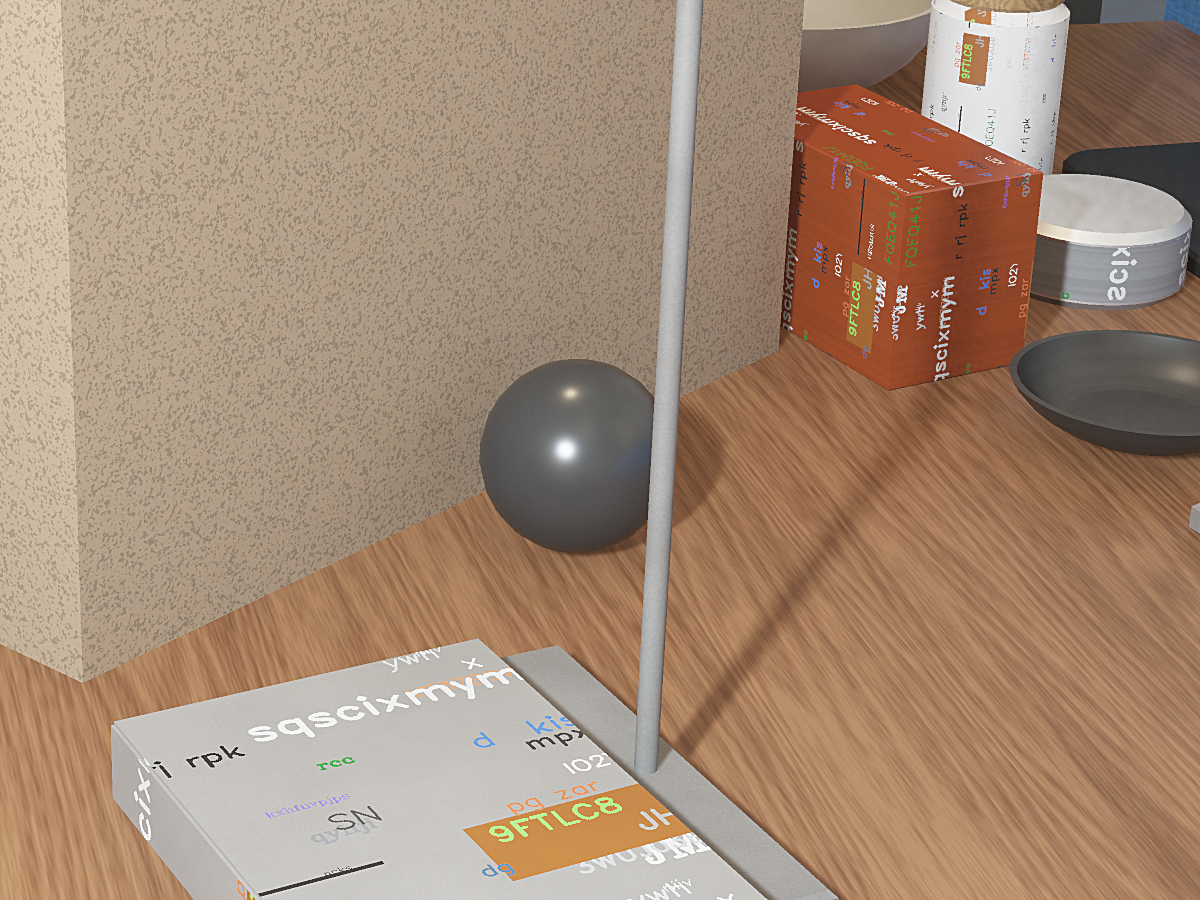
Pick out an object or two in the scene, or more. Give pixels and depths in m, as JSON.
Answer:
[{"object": "bowl", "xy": [1116, 388], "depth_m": 1.157}, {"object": "box", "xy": [905, 241], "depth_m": 1.130}]

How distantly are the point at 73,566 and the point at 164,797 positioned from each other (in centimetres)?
11.3

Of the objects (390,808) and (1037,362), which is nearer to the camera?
(390,808)

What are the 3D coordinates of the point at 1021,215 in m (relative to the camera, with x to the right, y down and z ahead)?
(0.167, -0.093, 1.157)

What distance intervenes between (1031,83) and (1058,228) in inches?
3.58

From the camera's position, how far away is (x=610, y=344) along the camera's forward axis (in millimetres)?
1091

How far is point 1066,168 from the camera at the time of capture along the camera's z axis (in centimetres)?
139.4

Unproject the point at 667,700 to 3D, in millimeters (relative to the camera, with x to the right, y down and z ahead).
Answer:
(21, 79, 918)

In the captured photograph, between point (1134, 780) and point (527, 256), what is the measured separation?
29.2 cm

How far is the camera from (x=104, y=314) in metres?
0.873

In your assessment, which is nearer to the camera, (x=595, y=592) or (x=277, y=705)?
(x=277, y=705)

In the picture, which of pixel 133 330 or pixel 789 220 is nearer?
pixel 133 330

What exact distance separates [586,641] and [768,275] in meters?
0.262

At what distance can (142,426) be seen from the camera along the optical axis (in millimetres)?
900

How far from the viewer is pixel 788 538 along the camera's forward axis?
1029 millimetres

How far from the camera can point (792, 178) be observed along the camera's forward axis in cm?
118.6

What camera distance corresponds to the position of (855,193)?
45.26 inches

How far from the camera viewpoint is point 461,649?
890 mm
